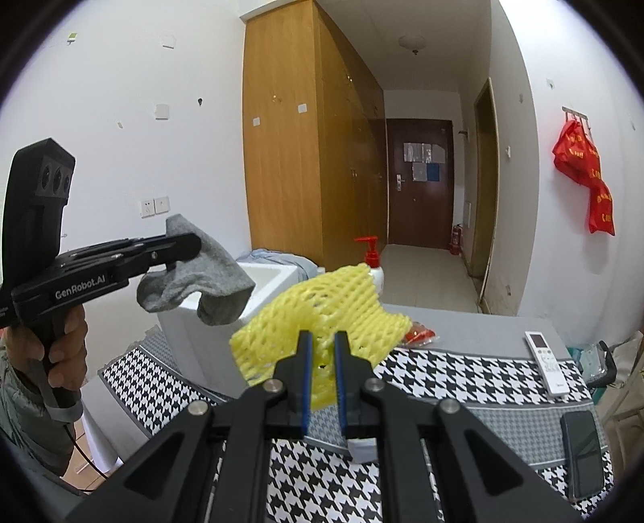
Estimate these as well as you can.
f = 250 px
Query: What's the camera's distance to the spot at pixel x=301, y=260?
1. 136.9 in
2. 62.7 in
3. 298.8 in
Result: 2. 62.7 in
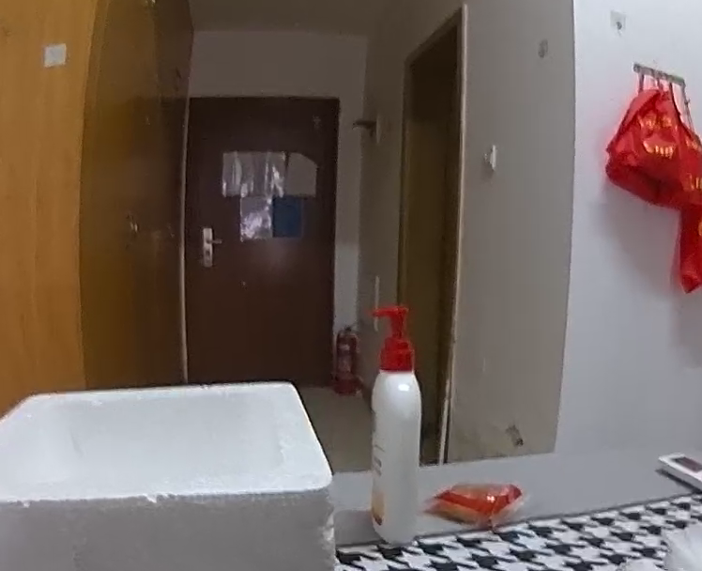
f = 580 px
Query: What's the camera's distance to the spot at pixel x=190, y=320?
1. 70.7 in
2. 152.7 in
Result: 2. 152.7 in
